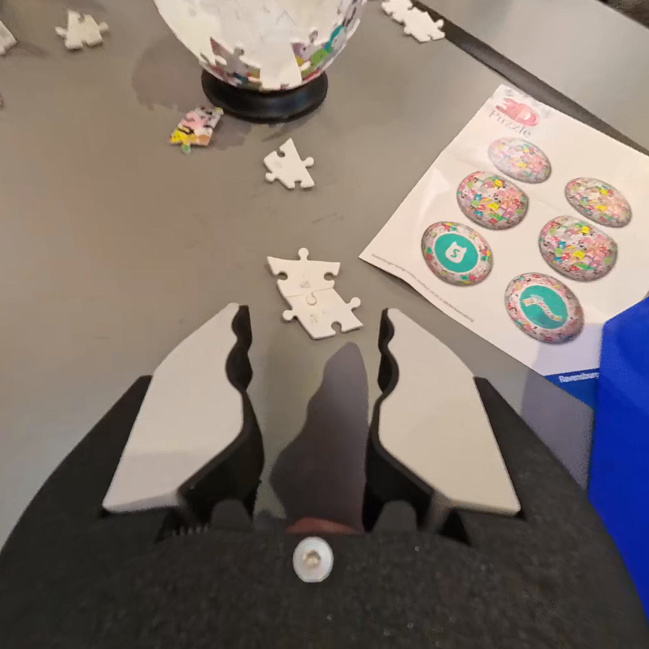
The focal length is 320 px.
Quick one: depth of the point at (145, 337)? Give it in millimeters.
Looks like 161 mm.

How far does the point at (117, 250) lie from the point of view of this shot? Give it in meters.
Its depth is about 0.18 m.

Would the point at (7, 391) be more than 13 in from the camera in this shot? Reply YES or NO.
NO.

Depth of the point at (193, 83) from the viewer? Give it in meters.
Maybe 0.24 m.

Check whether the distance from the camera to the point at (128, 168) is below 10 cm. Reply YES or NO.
NO.

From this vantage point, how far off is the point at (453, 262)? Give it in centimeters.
It's 20 cm away.

